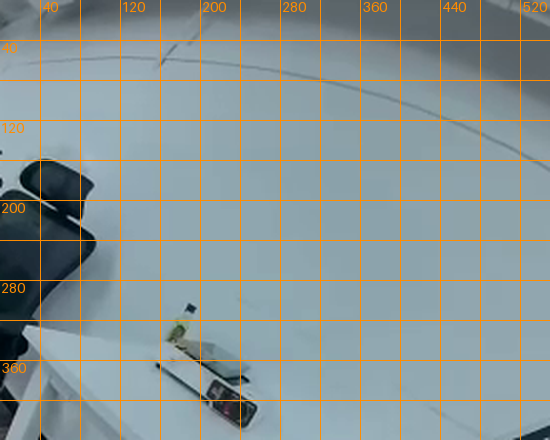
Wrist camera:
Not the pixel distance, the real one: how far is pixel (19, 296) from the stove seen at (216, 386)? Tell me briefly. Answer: 931 mm
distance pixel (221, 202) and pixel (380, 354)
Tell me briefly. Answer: About 856 mm apart.
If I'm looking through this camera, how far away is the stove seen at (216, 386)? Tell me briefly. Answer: 694 mm or so.
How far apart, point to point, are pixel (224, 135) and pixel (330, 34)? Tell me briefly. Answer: roughly 902 mm
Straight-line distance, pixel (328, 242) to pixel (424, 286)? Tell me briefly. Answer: roughly 372 mm
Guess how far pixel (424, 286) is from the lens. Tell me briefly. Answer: The depth is 999 mm.
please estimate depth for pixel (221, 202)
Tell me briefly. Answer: Around 1292 mm.
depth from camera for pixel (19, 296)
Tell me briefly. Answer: I'd estimate 942 mm.
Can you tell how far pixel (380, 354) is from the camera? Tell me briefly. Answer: About 914 mm from the camera.
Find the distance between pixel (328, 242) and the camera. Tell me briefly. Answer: Pixel (328, 242) sits about 1127 mm away.
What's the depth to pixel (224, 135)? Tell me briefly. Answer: It's roughly 1469 mm from the lens.
